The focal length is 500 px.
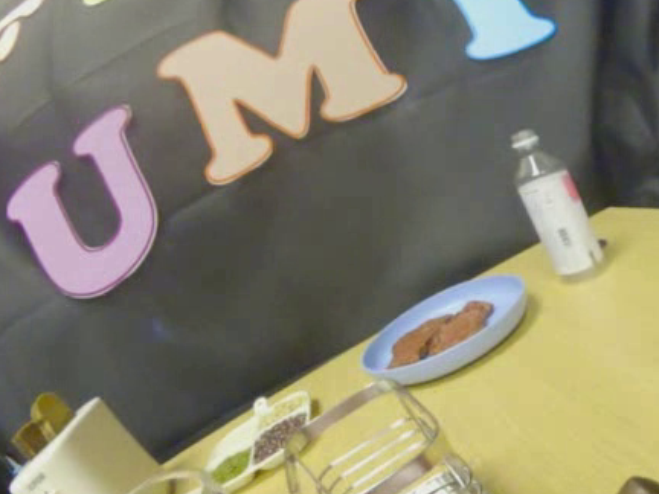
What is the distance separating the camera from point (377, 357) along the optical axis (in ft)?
1.921

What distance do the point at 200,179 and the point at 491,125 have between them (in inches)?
21.16

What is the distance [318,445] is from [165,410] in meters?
0.516

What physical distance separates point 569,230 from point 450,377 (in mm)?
233

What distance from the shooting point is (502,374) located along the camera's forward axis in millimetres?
414

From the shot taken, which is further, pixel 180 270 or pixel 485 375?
pixel 180 270

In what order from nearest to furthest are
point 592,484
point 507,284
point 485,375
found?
point 592,484 < point 485,375 < point 507,284

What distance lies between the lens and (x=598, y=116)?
2.802 ft

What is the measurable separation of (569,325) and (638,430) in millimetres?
205

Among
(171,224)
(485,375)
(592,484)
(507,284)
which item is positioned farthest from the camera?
(171,224)

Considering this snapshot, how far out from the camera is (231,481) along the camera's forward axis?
475mm

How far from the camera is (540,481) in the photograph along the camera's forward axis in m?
0.250

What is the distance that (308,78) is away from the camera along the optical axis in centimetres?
90.3

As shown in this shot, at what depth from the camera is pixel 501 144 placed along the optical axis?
0.880 meters

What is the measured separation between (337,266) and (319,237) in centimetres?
6.8

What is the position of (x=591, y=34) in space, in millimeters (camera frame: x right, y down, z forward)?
(450, -527, 846)

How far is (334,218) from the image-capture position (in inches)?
35.40

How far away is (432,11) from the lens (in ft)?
2.968

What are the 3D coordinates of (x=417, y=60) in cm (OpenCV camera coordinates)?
(12.4, -41.1, 90.5)

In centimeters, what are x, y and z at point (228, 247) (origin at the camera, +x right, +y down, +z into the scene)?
(-18.5, -0.6, 88.9)

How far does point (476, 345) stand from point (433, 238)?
0.461 m

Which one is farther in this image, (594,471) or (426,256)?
(426,256)

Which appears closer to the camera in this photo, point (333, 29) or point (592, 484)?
point (592, 484)
